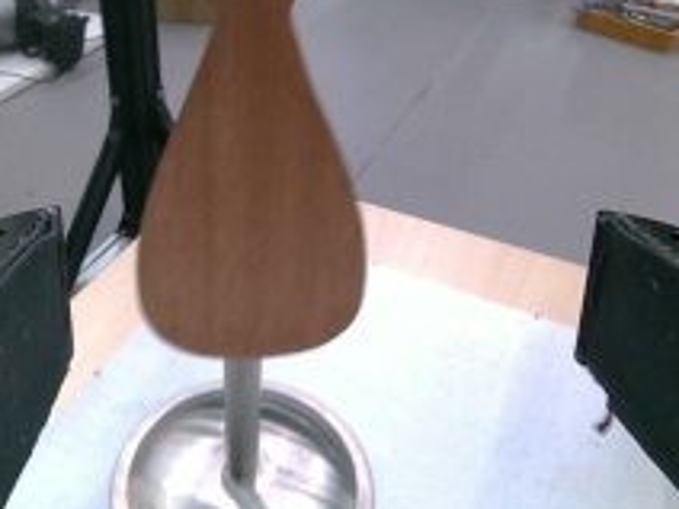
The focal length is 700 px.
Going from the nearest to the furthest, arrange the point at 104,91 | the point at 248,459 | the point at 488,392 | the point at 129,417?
the point at 248,459 < the point at 129,417 < the point at 488,392 < the point at 104,91

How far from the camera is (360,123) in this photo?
208.0 centimetres

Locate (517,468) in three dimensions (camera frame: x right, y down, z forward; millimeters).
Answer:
(103, 127, 435)

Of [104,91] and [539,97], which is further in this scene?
[539,97]

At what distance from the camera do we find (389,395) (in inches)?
18.39

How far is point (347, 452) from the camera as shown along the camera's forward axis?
0.425 meters

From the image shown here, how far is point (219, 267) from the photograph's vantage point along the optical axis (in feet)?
0.730

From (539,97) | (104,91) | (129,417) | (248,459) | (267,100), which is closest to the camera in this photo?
(267,100)

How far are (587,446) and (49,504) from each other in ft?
1.057

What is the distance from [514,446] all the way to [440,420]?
0.149 feet

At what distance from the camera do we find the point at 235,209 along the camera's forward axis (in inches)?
8.25

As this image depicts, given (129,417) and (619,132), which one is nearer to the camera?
(129,417)

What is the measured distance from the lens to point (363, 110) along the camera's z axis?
2.142 m

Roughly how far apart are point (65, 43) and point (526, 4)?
6.339 feet

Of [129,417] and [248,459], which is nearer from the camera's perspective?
[248,459]

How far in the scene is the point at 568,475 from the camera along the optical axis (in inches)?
17.14

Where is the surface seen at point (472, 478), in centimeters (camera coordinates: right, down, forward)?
(7.6, 13.1, 42.6)

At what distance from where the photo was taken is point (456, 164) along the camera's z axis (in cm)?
193.1

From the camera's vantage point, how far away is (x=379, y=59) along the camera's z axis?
8.110 feet

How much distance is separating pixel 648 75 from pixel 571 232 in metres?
1.086

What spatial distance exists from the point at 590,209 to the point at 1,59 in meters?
1.852

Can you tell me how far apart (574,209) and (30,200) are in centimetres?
135.6

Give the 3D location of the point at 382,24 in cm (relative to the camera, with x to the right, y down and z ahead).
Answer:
(16.4, -91.2, 273.7)
